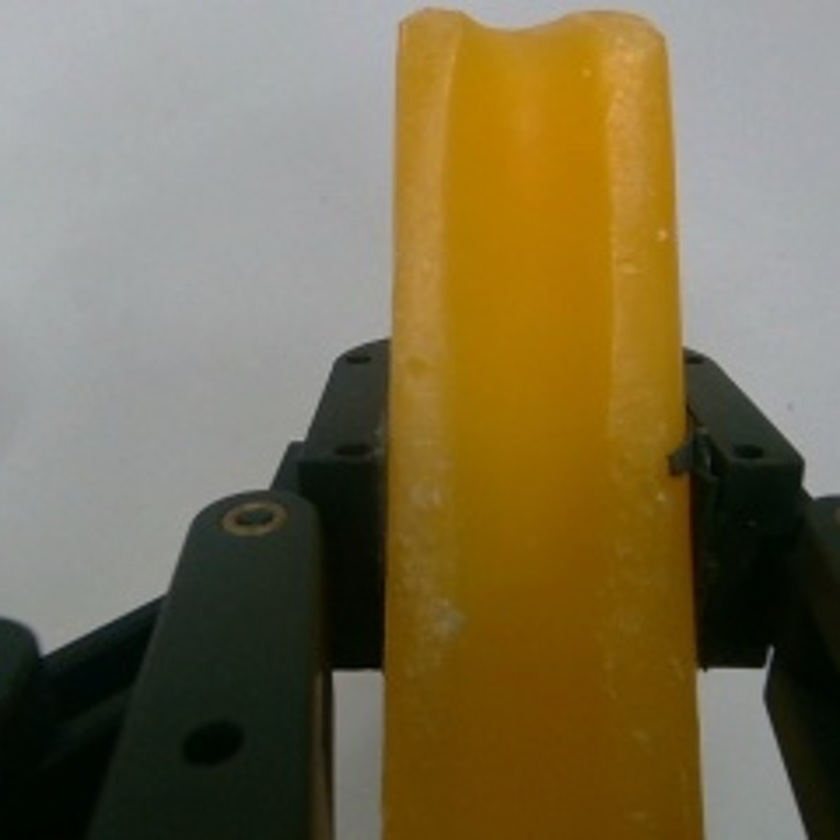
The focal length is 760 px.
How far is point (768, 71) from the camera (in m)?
0.237
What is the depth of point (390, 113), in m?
0.220
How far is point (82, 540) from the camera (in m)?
0.182
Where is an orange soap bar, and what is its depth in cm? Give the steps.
Pixel: (537, 670)
Endpoints: (390, 425), (684, 425)
Span in the image = 684 - 390 = 294 px
Real span ≈ 3.3 cm
Distance = focal length * real span / span in the image = 760 * 3.3 / 294 = 8.5 cm
